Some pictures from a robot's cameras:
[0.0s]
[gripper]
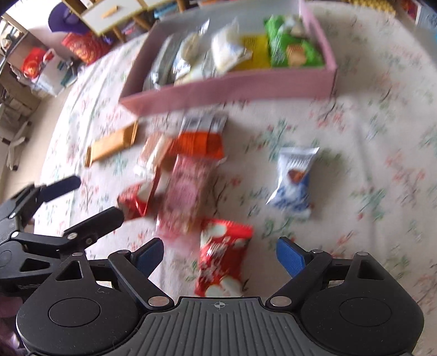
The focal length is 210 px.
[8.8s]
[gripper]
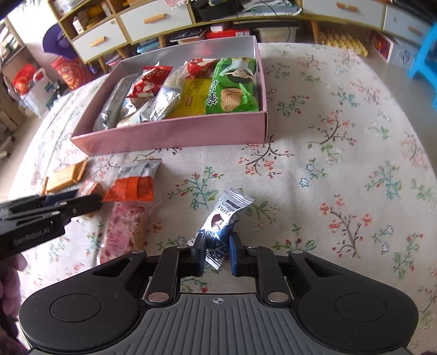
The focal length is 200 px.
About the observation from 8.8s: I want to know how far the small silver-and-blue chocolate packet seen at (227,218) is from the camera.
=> 5.1 inches
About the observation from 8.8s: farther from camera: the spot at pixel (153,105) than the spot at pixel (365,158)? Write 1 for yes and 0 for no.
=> 1
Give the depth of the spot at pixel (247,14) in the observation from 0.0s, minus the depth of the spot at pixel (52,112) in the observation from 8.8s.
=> -4.8 inches
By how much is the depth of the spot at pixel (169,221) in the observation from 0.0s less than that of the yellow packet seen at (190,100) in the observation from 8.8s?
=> 1.8 inches
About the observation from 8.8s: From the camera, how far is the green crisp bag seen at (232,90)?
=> 7.9 inches
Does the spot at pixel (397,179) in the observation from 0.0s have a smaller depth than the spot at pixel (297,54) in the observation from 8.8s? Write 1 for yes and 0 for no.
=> 1
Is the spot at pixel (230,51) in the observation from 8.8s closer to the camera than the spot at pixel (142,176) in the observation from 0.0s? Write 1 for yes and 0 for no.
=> 0
